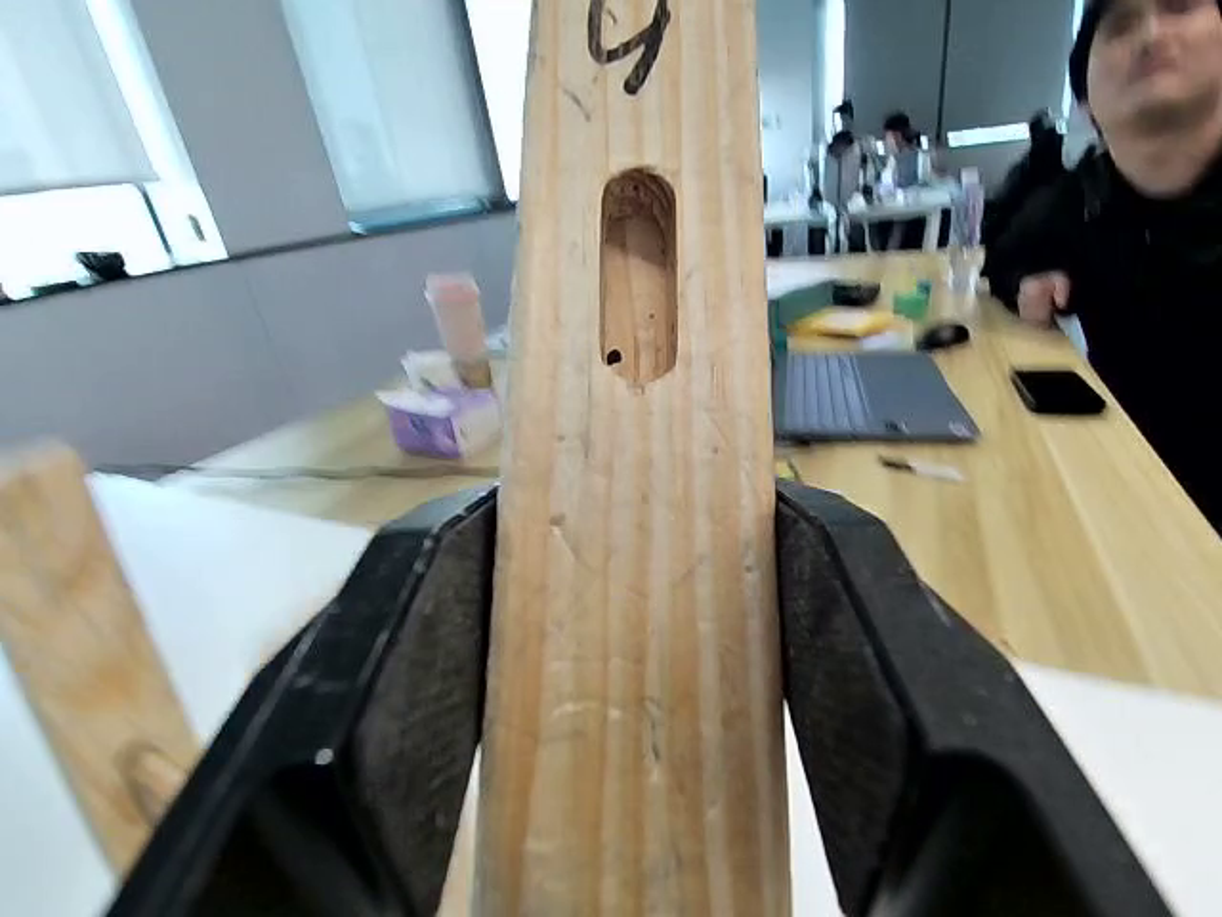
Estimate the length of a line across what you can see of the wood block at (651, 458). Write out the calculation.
True span ≈ 3.9 cm
Endpoints: (505, 458), (772, 458)
Apparent span = 772 - 505 = 267 px
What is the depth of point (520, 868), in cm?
7.4
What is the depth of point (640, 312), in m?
0.10
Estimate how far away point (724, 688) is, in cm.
7.8
